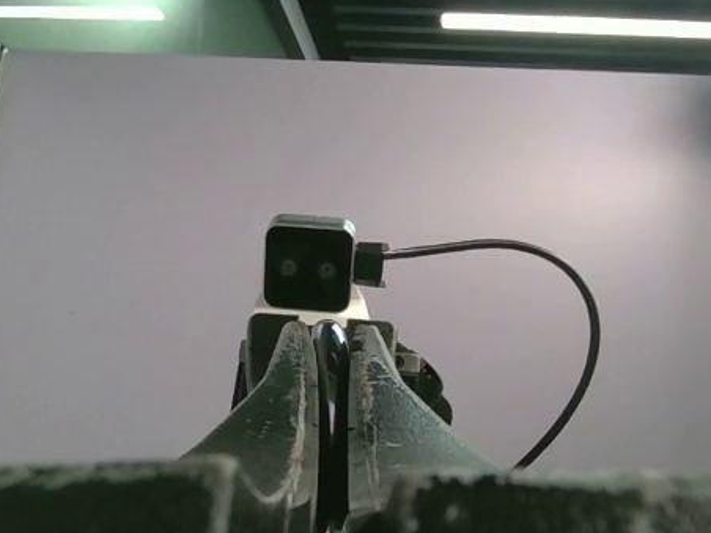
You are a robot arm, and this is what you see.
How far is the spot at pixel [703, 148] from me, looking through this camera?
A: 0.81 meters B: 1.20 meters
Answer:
A
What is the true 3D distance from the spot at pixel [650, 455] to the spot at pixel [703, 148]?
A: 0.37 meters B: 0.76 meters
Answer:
A
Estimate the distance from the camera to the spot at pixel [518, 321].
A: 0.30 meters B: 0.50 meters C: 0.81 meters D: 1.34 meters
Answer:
C
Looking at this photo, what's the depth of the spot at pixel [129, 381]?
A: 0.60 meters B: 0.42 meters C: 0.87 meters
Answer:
C
